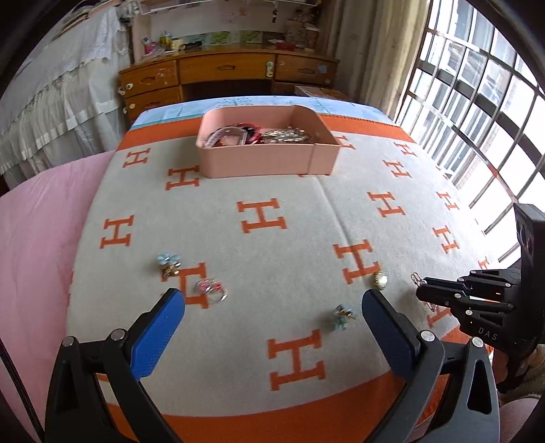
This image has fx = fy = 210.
Input: How far away from the viewer does the wooden dresser near x=232, y=73 sit? Use a full sentence.
Output: The camera sees the wooden dresser near x=232, y=73 at a depth of 0.83 m.
Input: I'd like to know how much farther the pink open box near x=262, y=160 is than the surface at x=194, y=245 from where the camera is. Use a full sentence.
Output: The distance from the camera to the pink open box near x=262, y=160 minus the distance to the surface at x=194, y=245 comes out to 0.05 m.
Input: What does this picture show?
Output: A robot's view of a table with an orange and off-white cloth, holding an open pink box of jewelry and a few small shiny pieces, with a wooden dresser behind it and another gripper at the right.
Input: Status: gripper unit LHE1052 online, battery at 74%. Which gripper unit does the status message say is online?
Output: LHE1052
Input: Let me know the depth of the surface at x=396, y=166. Use a full sentence.
Output: The range from the camera to the surface at x=396, y=166 is 0.32 m.
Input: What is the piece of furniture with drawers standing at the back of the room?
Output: A dresser
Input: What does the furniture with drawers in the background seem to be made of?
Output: Wood
